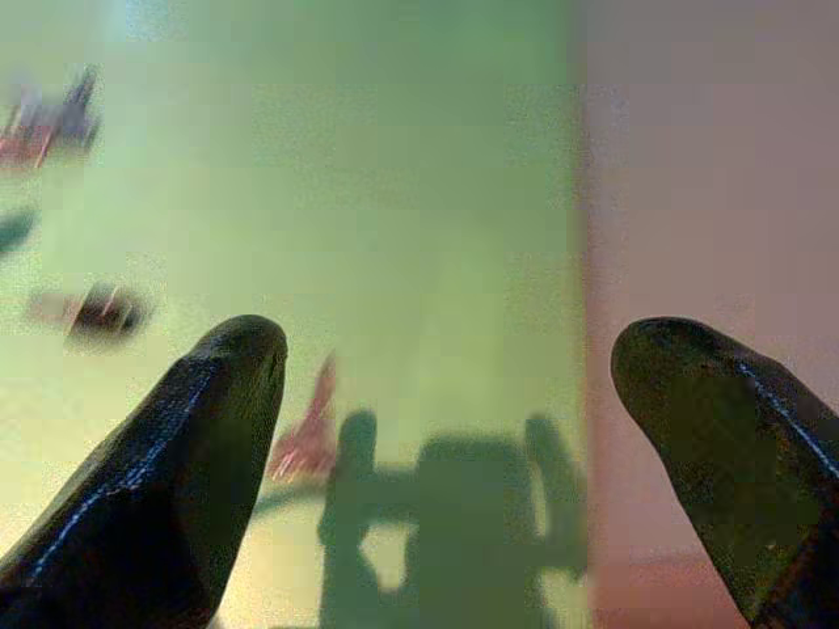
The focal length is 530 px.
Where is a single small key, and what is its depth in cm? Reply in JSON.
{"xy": [308, 439], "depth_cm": 22.0}
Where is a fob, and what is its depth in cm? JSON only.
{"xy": [98, 311], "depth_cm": 22.3}
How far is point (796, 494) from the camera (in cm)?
6.3
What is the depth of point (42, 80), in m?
0.274
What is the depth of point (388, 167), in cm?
31.0
